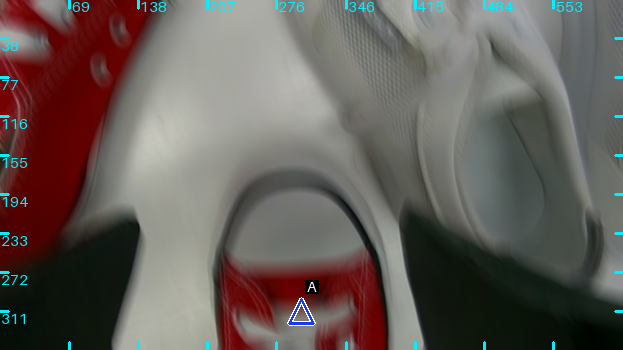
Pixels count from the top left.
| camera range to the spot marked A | 206 mm. |
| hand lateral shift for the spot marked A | Right by 12 mm. |
